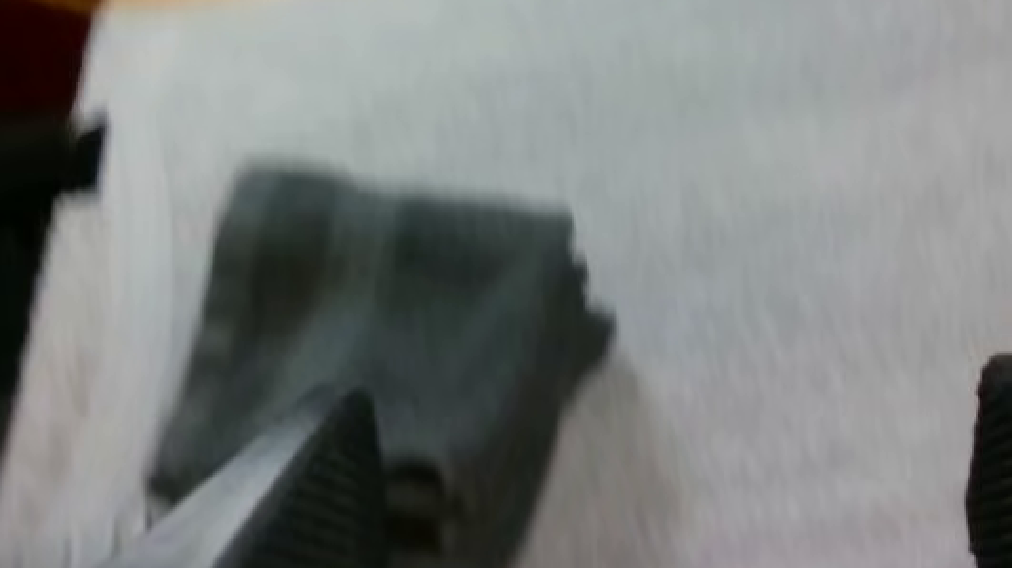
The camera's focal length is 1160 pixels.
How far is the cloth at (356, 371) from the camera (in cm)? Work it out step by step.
Actual size ≈ 14.8 cm
Opposite edges: (202, 330), (556, 425)
Apparent size = √((556 - 202)² + (425 - 330)²) = 367 px
Distance from the camera = focal length · actual size / apparent size = 1160 · 14.8 / 367 = 46.8 cm
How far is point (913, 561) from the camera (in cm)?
42.9
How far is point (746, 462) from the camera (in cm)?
46.9
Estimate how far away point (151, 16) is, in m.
0.779
